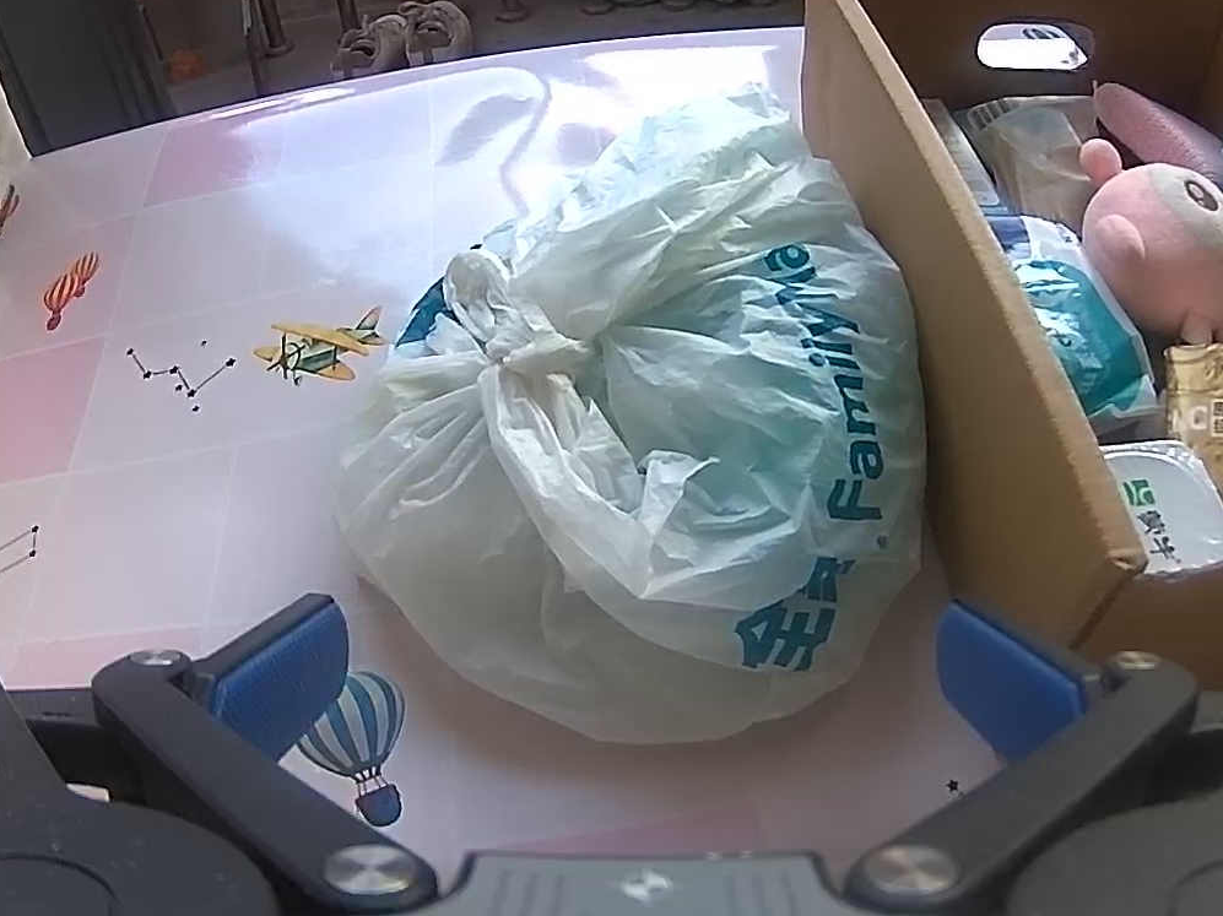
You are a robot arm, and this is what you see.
- between the pink patterned tabletop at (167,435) and the knotted white plastic bag which is further from camera
- the pink patterned tabletop
- the knotted white plastic bag how wide
Use centimetres. A rough figure will do. Don't use digits.
- twenty-one centimetres
